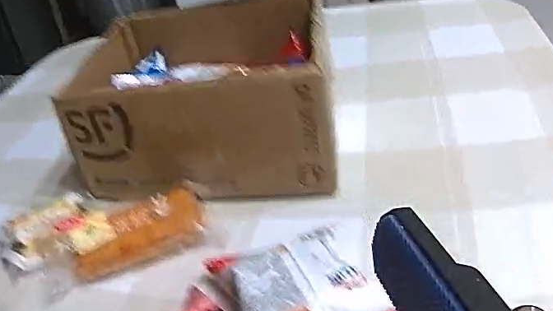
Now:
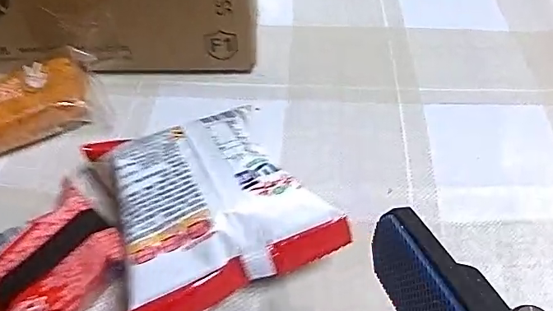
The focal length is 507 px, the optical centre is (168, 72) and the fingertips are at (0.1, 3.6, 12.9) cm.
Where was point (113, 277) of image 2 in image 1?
out of view
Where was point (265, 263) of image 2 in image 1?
out of view
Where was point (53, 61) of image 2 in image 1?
[173, 193]
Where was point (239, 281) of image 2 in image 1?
out of view
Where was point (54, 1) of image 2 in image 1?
[172, 144]
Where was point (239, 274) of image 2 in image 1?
out of view
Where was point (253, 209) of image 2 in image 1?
[340, 301]
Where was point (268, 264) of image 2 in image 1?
out of view
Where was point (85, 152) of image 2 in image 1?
[206, 266]
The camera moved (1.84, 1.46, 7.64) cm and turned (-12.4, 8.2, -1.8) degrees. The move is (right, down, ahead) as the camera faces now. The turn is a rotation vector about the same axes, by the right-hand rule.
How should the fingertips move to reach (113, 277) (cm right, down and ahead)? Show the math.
Match in image 1: out of view, so can't triangulate
Estimated depth ≈ 20.8 cm
Right of the camera ≈ -2.4 cm
Down from the camera ≈ 9.0 cm
From the fingertips = (right, down, depth) - fingertips = (-2.4, 9.0, 20.8) - (0.1, 3.6, 12.9) = (-2.5, 5.4, 7.9) cm
Between the fingers? no
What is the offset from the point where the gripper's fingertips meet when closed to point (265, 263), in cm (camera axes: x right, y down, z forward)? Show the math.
Match in image 1: out of view, so can't triangulate
Estimated depth ≈ 18.3 cm
Right of the camera ≈ 3.7 cm
Down from the camera ≈ 7.4 cm
From the fingertips = (right, down, depth) - fingertips = (3.7, 7.4, 18.3) - (0.1, 3.6, 12.9) = (3.6, 3.8, 5.4) cm
Between the fingers? no
